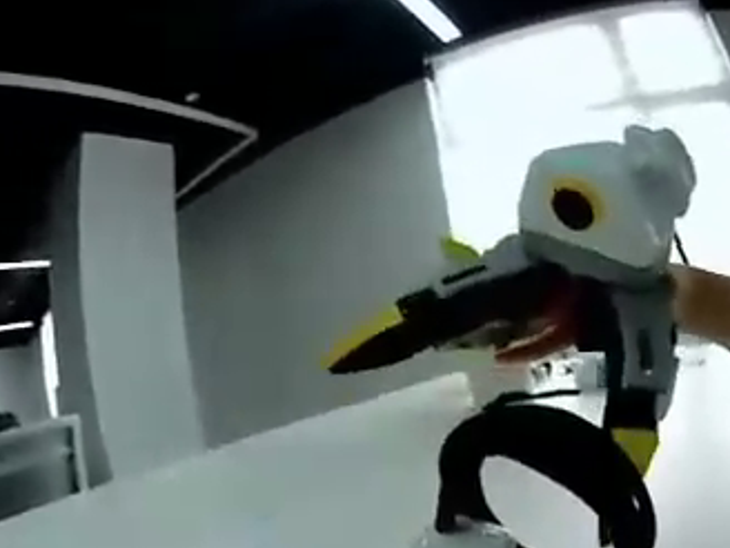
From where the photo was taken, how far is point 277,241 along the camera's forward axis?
317.4cm

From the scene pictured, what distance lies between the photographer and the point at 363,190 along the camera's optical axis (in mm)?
2867

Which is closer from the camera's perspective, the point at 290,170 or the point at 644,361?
the point at 644,361

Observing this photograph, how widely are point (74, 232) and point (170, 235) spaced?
27.13 inches

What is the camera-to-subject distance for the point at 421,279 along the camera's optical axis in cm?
261.8

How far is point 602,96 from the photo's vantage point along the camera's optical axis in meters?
2.24

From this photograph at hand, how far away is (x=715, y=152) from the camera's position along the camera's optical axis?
6.238ft

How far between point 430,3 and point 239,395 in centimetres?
277.8

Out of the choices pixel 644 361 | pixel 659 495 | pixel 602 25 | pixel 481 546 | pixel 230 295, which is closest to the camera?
pixel 481 546

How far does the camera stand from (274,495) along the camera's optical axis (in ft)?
1.73

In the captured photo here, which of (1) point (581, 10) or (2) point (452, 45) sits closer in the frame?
(1) point (581, 10)

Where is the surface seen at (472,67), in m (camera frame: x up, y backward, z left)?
(1.287, -2.647, -0.589)

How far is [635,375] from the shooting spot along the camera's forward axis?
18.2 cm

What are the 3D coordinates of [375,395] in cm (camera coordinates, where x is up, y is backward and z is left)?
(-70.5, -269.6, -5.5)

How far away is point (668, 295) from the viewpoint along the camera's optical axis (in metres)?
0.21

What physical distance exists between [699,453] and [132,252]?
3.00 metres

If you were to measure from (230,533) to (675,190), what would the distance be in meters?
0.47

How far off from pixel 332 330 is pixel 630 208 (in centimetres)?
273.6

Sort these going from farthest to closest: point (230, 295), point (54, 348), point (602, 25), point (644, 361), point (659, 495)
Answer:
point (230, 295) > point (54, 348) > point (602, 25) > point (659, 495) > point (644, 361)

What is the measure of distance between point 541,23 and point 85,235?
288.3 centimetres

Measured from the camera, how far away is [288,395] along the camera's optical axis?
303.7 centimetres

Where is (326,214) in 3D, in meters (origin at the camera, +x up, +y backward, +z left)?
(0.379, -2.994, 0.249)
